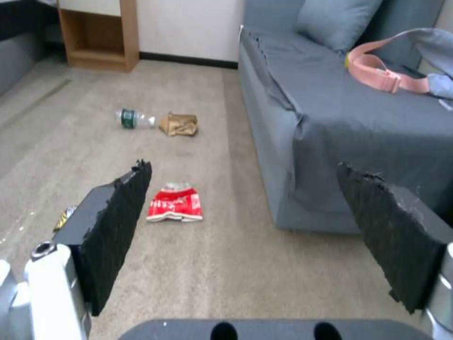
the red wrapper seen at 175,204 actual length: 6.2 in
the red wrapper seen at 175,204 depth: 29.0 in
